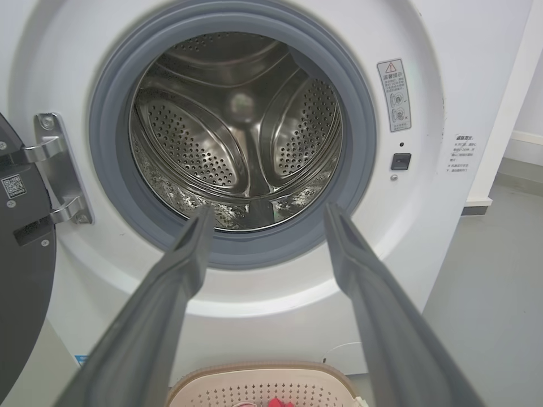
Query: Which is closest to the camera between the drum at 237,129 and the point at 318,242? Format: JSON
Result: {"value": "point at 318,242"}
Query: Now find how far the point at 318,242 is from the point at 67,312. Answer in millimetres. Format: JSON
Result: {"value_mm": 398}
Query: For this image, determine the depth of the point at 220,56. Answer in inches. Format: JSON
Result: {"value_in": 25.7}
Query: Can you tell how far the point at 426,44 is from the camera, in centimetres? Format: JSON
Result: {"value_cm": 27.3}
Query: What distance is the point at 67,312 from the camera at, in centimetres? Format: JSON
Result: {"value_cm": 42.6}
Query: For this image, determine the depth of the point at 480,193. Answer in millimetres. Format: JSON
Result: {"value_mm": 1092}
